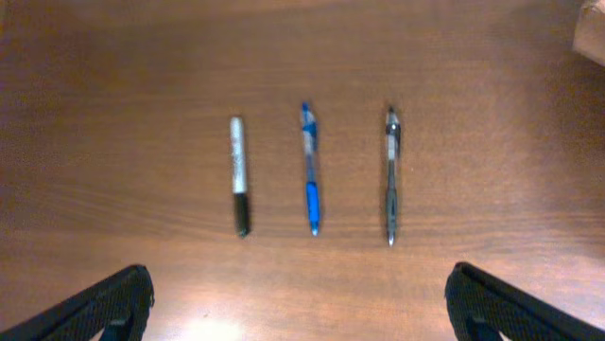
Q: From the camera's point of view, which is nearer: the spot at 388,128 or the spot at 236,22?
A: The closer one is the spot at 388,128.
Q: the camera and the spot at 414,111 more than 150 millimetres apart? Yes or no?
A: yes
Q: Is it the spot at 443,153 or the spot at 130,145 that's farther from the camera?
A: Farther: the spot at 130,145
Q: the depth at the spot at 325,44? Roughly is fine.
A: The spot at 325,44 sits about 349 millimetres away.
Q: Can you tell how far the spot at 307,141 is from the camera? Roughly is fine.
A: Roughly 336 millimetres.
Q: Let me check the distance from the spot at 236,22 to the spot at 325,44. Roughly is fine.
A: That's roughly 117 millimetres.
